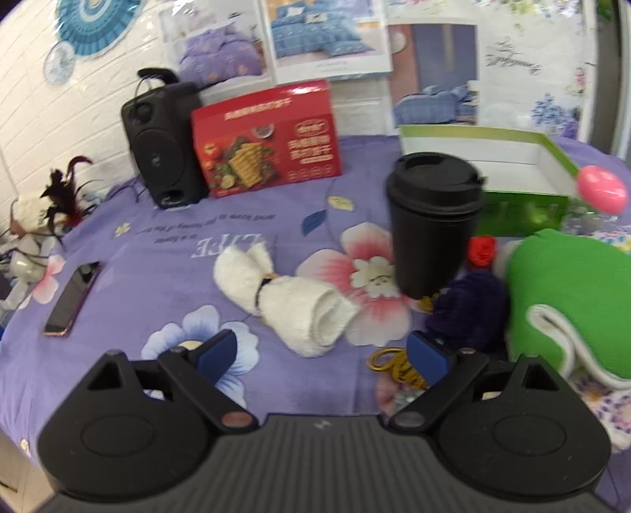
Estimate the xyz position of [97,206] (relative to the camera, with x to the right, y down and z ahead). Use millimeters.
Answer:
(-560, -137, 553)

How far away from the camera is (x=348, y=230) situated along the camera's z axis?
1.197 feet

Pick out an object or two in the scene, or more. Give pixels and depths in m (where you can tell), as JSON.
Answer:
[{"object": "small red yarn flower", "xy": [482, 249], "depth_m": 0.277}, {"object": "purple floral bedsheet", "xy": [166, 253], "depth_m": 0.389}, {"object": "open green box", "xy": [509, 209], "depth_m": 0.293}, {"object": "phone", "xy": [71, 298]}, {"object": "red food box", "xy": [266, 138], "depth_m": 0.428}, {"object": "black speaker", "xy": [162, 142], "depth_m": 0.409}]

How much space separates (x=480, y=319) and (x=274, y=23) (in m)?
0.543

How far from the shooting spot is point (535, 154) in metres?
0.414

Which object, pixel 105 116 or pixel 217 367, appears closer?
pixel 217 367

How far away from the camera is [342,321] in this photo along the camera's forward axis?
238mm

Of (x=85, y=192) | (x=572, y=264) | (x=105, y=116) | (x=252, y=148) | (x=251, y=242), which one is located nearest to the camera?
(x=572, y=264)

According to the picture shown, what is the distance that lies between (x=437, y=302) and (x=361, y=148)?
40.6 centimetres

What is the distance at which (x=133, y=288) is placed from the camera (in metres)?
0.341

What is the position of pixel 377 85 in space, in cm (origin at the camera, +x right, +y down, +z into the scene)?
(9.8, -33.1, 47.5)

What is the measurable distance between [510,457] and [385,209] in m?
0.365

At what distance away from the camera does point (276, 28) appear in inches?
15.49

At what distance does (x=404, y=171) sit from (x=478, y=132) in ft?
1.055

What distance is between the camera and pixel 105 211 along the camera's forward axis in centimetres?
50.6

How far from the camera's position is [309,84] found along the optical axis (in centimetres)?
39.5

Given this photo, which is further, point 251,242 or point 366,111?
point 366,111

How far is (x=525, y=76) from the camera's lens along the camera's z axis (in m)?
0.398
